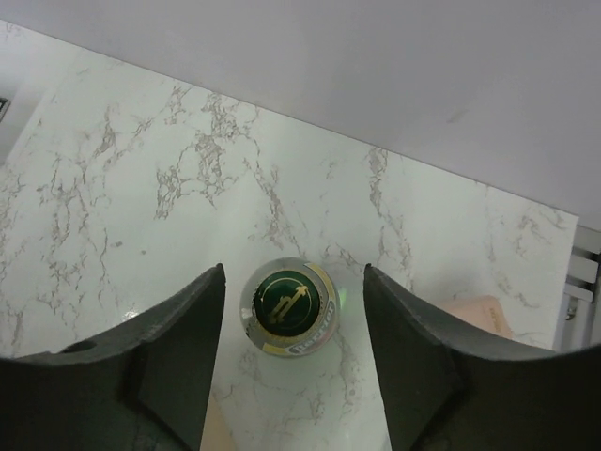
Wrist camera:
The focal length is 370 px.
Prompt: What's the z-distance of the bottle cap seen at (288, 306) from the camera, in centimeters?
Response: about 13.8 cm

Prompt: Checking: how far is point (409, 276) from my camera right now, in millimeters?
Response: about 327 mm

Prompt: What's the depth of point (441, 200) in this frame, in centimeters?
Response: about 34.4 cm

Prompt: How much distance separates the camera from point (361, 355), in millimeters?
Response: about 312 mm

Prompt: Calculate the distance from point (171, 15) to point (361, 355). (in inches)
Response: about 12.3 in

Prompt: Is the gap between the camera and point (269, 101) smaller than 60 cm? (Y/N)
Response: Y

